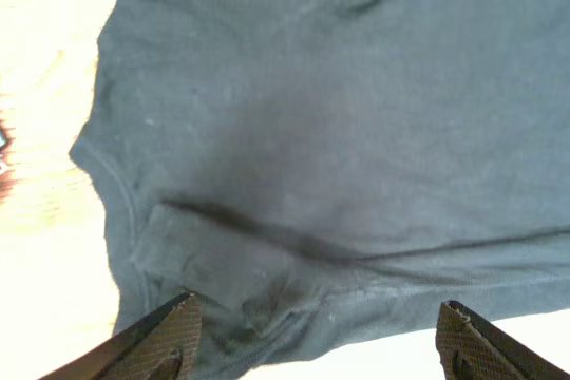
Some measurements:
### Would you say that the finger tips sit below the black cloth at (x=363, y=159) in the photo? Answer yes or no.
Yes

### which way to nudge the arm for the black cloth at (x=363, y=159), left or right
Right

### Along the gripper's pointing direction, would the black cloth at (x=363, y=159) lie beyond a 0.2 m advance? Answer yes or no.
No

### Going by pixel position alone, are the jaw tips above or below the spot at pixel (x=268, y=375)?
Above

